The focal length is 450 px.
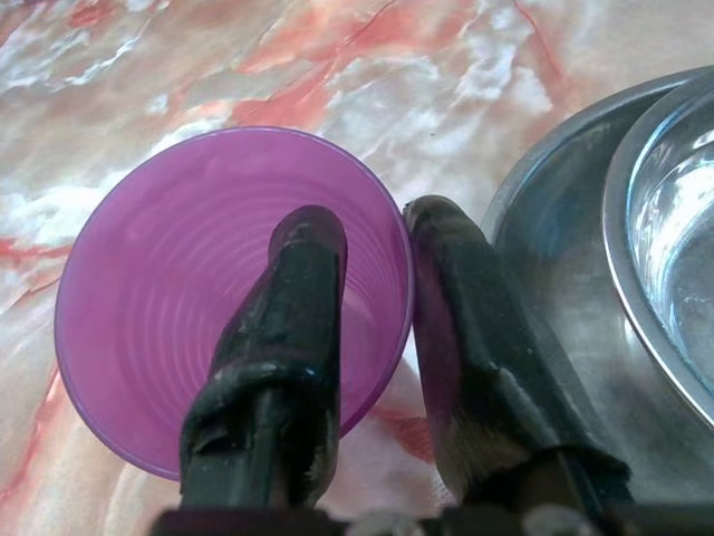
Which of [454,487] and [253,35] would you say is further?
[253,35]

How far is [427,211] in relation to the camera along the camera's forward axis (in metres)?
0.092

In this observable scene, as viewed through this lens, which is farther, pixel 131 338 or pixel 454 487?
pixel 131 338

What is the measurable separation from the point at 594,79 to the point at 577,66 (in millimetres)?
12

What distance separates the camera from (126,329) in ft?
0.417

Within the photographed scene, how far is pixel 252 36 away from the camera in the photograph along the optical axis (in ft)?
0.990

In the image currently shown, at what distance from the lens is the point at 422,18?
10.37 inches

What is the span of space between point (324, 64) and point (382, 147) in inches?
3.35

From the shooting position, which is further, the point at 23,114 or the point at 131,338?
the point at 23,114

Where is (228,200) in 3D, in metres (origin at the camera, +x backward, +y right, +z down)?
(-0.134, -0.038, -0.018)

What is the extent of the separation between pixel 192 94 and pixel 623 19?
0.240 m

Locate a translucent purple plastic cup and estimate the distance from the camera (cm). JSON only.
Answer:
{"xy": [222, 302], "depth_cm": 15.0}

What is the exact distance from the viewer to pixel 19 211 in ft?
0.851

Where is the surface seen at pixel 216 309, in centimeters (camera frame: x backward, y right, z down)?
(-15.0, -4.6, 1.6)

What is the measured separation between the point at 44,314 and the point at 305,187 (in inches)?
6.58

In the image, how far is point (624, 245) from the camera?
9.9 cm

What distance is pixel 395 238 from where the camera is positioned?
0.330ft

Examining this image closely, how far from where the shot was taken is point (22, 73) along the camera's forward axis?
13.95 inches
